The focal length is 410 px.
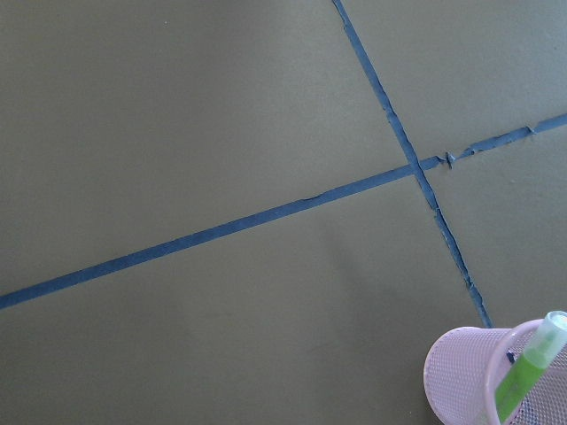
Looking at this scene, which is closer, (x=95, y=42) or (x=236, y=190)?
(x=236, y=190)

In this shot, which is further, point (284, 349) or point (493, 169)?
point (493, 169)

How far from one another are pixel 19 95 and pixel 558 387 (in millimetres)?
493

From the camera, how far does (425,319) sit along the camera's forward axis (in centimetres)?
34.0

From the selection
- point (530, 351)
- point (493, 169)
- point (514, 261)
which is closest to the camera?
point (530, 351)

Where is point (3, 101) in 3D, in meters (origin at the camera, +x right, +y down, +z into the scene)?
(-0.248, -0.100, 0.362)

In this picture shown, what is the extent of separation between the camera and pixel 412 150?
382mm

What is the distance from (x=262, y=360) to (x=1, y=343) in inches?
7.76

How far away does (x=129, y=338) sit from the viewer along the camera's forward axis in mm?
317

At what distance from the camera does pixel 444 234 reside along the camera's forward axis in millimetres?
362

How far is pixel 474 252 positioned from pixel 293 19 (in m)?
0.282

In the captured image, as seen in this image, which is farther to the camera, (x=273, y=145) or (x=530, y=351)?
(x=273, y=145)

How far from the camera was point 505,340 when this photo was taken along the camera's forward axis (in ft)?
0.798

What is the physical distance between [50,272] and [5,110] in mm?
154

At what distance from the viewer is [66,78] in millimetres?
373

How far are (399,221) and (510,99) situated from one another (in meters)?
0.178

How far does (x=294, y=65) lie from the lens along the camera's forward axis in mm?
397

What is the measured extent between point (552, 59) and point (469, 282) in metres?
0.259

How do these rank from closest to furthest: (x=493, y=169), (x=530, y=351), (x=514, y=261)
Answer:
(x=530, y=351)
(x=514, y=261)
(x=493, y=169)

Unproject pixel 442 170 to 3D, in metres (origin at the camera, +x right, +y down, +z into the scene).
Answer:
(0.146, -0.041, 0.379)

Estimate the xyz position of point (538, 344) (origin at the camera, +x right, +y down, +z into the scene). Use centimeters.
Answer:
(14.9, 7.6, 24.0)

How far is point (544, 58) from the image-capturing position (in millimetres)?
424

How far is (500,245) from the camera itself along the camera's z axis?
0.363 m
